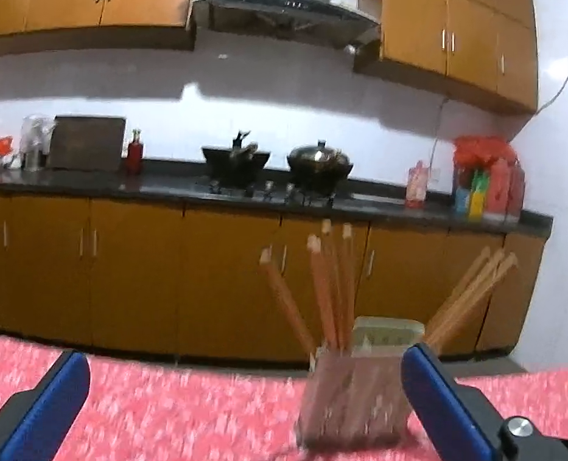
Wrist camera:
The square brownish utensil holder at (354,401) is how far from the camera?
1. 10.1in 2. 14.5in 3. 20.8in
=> 2
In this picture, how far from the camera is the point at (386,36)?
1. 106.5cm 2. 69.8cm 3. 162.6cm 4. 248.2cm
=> 3
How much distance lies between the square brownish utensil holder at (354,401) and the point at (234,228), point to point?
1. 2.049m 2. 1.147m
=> 2
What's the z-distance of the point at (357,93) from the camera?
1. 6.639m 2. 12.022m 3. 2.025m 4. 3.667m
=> 3
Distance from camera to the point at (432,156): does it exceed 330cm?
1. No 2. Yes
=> 1
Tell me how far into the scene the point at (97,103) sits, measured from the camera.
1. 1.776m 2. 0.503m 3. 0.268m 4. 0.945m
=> 1
